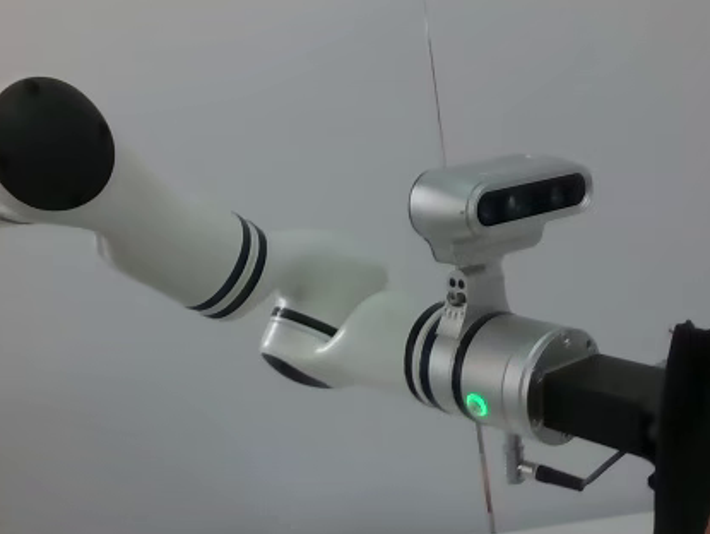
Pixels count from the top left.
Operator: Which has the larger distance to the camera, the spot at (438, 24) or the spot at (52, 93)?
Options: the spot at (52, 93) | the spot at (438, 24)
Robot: the spot at (438, 24)
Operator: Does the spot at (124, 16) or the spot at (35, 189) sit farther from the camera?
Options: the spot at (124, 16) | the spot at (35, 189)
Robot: the spot at (124, 16)
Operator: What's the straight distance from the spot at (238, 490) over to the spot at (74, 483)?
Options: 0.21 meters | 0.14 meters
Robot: 0.14 meters
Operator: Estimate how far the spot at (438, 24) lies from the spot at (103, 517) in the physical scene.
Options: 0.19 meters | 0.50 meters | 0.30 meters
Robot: 0.50 meters
